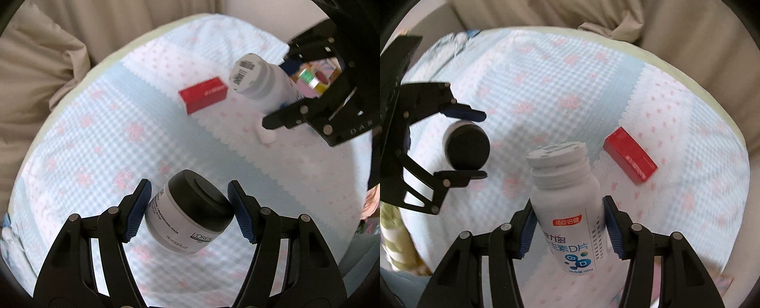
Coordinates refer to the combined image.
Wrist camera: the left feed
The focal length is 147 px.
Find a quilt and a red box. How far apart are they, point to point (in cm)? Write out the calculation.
Quilt: at (100, 133), depth ≈ 26.8 cm
Red box: at (203, 94), depth ≈ 26.5 cm
Offset in the image plane ≈ 22.8 cm
Depth offset = 26.8 - 26.5 = 0.3 cm
Distance = sqrt(offset in the image plane^2 + depth offset^2) = sqrt(22.8^2 + 0.3^2) = 22.8 cm
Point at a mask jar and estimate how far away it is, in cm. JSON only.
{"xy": [190, 214], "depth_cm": 7.0}
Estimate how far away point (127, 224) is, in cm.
6.3
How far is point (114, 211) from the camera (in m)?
0.069
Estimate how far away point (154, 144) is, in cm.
25.4
